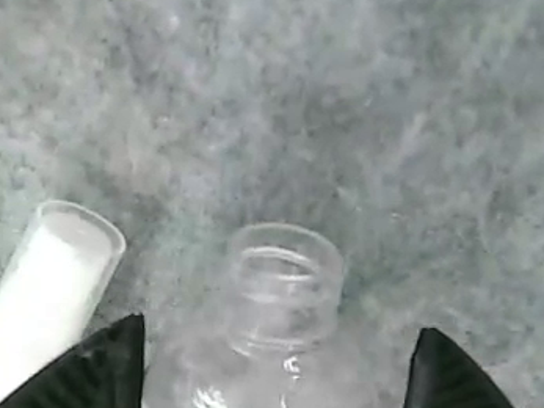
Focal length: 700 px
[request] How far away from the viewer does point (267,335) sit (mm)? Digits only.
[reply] 125
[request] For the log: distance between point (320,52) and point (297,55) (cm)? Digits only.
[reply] 0.4
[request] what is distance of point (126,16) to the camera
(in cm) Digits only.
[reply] 12.4
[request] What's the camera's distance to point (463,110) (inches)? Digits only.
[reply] 5.2
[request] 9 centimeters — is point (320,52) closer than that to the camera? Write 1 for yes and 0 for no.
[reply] 0
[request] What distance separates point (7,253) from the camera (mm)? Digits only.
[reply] 136
